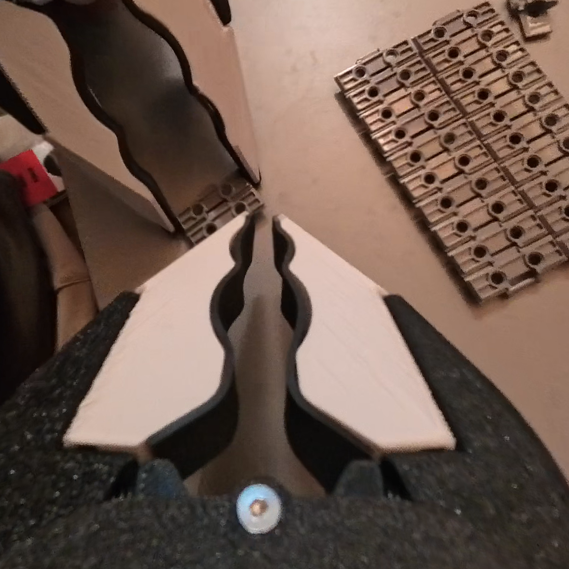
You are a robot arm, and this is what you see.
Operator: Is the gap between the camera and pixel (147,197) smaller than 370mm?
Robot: Yes
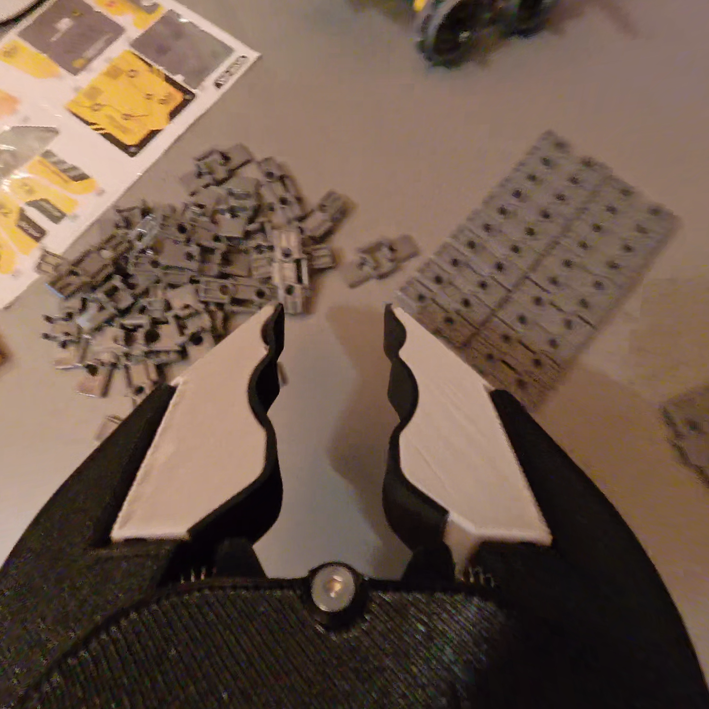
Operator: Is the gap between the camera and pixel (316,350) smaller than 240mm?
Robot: Yes
